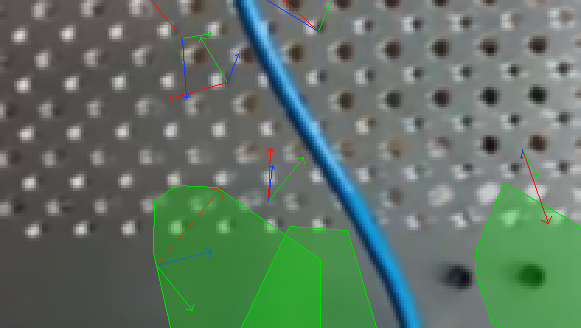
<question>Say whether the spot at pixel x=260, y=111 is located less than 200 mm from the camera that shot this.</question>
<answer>No</answer>
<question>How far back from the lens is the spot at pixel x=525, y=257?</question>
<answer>About 385 mm</answer>
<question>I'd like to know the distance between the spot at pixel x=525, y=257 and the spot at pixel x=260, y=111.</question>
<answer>About 125 mm</answer>
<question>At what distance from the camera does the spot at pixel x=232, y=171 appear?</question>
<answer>About 405 mm</answer>
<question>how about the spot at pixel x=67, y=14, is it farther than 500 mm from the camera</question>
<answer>No</answer>
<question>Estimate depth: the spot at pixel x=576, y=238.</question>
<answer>About 381 mm</answer>
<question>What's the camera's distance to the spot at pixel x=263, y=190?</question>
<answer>About 403 mm</answer>
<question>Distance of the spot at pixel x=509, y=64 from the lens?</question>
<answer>About 386 mm</answer>
